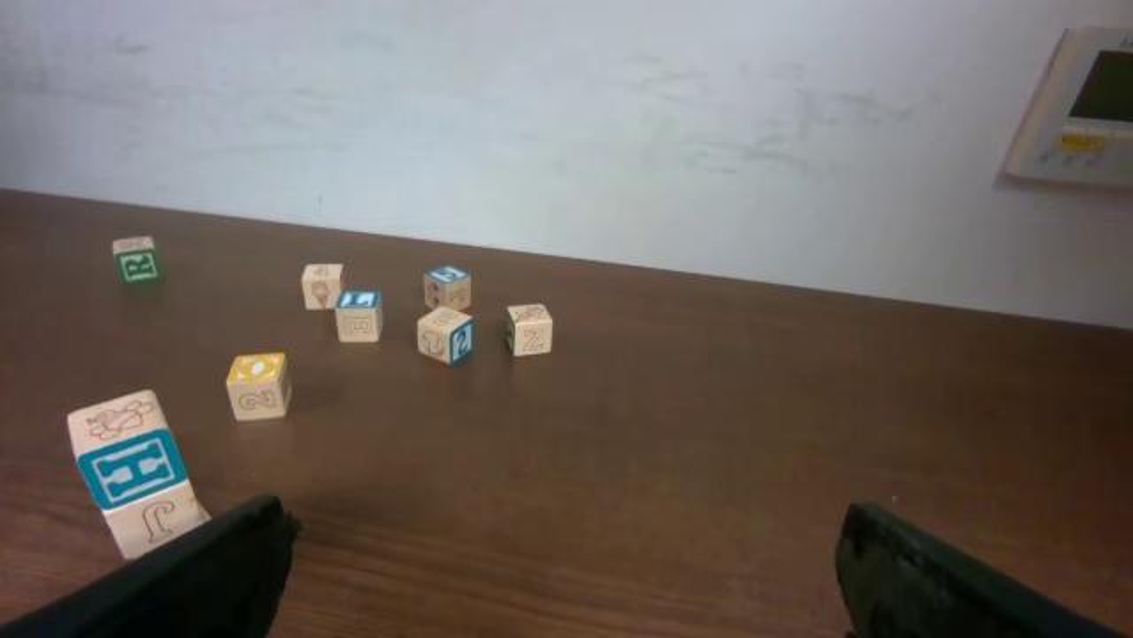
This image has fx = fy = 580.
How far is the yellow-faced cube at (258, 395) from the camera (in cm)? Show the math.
Physical size ≈ 4.1 cm
Opposite edges: (255, 355), (260, 419)
Size in pixels = √((260 - 255)² + (419 - 355)²) = 64 px
Distance = focal length · physical size / size in pixels = 580 · 4.1 / 64 = 37.2 cm
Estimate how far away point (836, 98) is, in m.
0.521
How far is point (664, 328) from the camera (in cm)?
51.4
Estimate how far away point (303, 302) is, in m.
0.505
